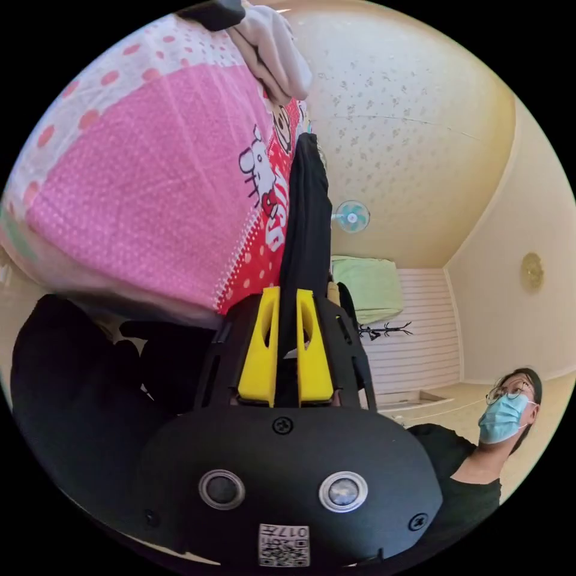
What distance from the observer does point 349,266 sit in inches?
95.00

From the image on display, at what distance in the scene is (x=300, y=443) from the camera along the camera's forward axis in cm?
4.2

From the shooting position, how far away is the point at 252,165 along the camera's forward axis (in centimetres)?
11.9

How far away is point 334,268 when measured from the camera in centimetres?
238.7

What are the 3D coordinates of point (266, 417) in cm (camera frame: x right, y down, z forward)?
(-0.9, 4.1, 4.9)

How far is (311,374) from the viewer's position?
70mm

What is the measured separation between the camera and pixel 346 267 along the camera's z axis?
2.415 m

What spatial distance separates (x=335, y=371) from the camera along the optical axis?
70 mm

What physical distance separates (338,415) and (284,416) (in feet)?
0.060

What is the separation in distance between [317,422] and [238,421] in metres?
0.027

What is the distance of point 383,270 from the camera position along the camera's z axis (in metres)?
2.359

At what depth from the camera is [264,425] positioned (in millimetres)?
46

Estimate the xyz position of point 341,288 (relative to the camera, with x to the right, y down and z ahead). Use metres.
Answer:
(0.262, -0.036, 0.888)

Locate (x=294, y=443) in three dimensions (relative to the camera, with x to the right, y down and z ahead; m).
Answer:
(0.001, 0.047, 0.041)
